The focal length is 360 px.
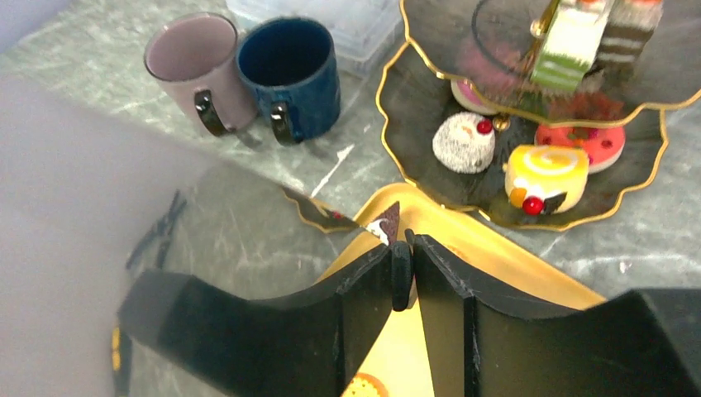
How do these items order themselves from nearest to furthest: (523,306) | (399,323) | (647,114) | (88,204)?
(523,306)
(399,323)
(647,114)
(88,204)

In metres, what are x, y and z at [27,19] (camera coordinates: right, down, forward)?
(-0.467, -0.251, 0.505)

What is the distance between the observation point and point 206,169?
14.55 inches

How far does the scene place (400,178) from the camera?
347 millimetres

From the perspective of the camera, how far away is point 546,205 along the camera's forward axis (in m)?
0.272

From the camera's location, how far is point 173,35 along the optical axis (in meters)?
0.350

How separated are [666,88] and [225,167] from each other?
0.355m

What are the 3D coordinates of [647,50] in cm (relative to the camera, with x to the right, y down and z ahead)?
(18.2, -9.2, 22.2)

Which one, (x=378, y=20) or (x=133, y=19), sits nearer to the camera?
(x=378, y=20)

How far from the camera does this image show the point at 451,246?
308 mm

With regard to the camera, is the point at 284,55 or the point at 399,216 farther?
the point at 284,55

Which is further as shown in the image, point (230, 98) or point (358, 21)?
point (358, 21)

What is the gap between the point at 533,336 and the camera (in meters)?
0.048

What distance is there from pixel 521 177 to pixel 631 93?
90mm

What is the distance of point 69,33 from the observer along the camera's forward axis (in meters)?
0.496

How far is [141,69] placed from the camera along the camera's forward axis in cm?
44.9

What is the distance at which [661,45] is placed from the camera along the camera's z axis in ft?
0.720

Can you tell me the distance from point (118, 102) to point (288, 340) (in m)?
0.484

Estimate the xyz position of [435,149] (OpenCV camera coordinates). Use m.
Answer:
(0.072, -0.044, 0.333)

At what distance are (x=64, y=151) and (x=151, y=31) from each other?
0.659ft

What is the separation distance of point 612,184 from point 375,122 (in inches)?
8.65

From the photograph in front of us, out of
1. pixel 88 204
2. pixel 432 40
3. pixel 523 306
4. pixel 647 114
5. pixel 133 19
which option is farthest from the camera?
pixel 133 19

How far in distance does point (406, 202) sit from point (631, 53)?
7.50 inches
